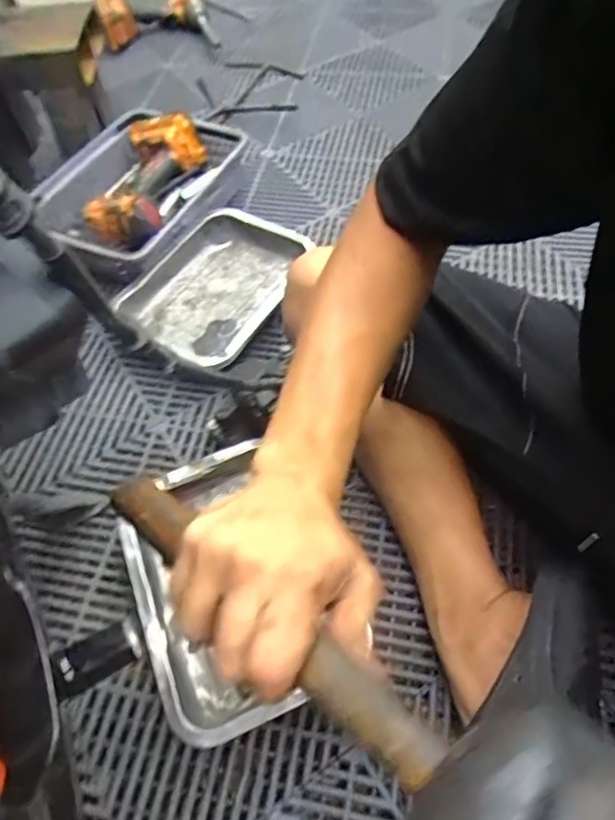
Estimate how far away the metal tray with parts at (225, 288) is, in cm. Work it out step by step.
Endpoints: (264, 220), (165, 348)
True span ≈ 21.8 cm
Span in the image = √((264 − 165)² + (348 − 220)²) = 162 px
Focal length ≈ 560 px
Depth = focal length × true span ÷ span in the image = 560 × 21.8 ÷ 162 = 75.4 cm
